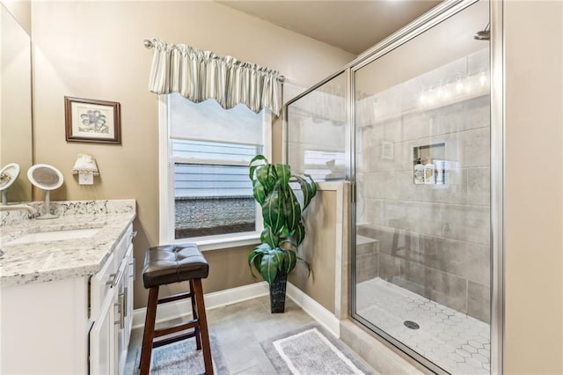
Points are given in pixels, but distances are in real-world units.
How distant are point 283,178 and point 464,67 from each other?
5.51ft

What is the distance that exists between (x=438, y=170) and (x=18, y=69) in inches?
122

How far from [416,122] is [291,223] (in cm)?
146

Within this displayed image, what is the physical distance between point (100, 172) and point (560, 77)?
233cm

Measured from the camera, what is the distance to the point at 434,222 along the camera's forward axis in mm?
2037

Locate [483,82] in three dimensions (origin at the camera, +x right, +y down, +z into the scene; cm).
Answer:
(148, -77, 169)

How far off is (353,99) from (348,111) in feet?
0.32

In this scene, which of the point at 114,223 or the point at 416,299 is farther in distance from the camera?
the point at 416,299

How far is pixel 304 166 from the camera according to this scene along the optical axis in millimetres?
2322

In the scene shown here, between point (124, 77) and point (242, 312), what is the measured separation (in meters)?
2.17

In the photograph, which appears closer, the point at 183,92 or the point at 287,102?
the point at 183,92

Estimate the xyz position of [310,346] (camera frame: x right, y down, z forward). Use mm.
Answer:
(205, 1102, 1601)

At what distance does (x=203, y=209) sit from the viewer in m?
2.18

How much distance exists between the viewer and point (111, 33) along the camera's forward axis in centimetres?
178

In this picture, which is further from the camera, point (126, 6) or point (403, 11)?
point (403, 11)

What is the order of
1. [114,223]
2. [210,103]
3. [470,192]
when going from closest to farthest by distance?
1. [114,223]
2. [470,192]
3. [210,103]

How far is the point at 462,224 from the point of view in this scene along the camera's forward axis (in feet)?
6.10

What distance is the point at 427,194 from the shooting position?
6.69ft

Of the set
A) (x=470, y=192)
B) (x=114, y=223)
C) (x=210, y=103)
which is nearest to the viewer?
(x=114, y=223)

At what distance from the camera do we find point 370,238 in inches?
83.3

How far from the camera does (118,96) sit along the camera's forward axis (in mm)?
1798

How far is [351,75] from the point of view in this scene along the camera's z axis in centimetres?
181

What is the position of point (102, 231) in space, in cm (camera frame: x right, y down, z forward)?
(-86, 21, 110)
